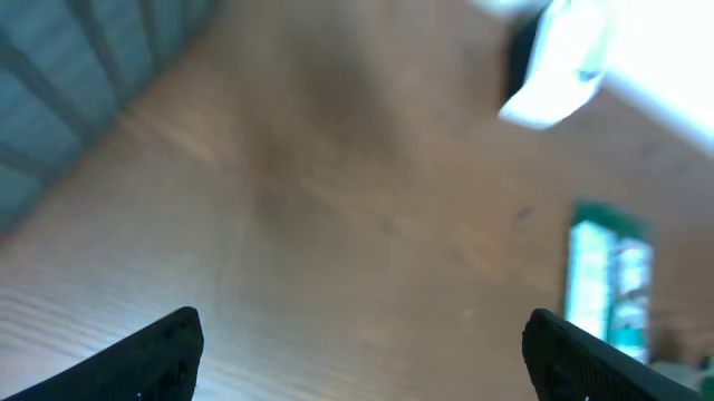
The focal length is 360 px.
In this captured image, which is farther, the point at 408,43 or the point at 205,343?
the point at 408,43

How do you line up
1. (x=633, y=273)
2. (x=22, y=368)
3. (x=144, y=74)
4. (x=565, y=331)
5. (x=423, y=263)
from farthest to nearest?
(x=633, y=273), (x=423, y=263), (x=144, y=74), (x=22, y=368), (x=565, y=331)

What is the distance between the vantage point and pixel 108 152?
1.022 feet

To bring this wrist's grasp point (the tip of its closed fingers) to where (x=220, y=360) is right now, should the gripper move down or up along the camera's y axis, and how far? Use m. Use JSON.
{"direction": "down", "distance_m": 0.105}

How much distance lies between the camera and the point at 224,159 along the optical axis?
0.347 m

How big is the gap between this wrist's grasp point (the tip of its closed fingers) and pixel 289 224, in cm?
27.2

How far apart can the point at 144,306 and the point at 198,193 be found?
10.6 cm

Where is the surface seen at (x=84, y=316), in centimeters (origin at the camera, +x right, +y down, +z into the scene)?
(-22.0, 9.2, 28.4)

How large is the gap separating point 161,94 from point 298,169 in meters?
0.145

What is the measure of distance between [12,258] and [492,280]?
460mm

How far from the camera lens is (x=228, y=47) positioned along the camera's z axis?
0.368 meters

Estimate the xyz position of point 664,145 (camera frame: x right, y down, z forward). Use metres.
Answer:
(0.532, -0.099, 0.628)

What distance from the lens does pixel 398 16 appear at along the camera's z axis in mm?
459

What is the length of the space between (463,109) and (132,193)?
385 millimetres

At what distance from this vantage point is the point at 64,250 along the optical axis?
0.288m

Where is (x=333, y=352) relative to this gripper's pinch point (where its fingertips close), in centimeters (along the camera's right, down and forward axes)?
(-2.6, 11.3, 25.6)

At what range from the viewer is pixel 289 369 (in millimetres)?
334

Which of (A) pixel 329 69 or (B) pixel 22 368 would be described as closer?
(B) pixel 22 368

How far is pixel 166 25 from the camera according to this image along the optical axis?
31.0 centimetres

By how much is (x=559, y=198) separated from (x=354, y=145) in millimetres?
311

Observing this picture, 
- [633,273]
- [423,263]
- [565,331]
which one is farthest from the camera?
[633,273]

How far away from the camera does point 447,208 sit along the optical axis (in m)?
0.433

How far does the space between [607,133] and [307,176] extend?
1.639 ft

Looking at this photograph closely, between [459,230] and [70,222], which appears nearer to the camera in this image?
[70,222]

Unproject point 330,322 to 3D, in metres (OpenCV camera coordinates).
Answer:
(-0.030, 0.119, 0.356)

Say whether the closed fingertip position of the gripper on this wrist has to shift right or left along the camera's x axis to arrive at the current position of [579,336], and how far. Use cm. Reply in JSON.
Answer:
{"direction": "right", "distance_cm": 4.6}

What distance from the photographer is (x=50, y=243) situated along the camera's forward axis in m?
0.286
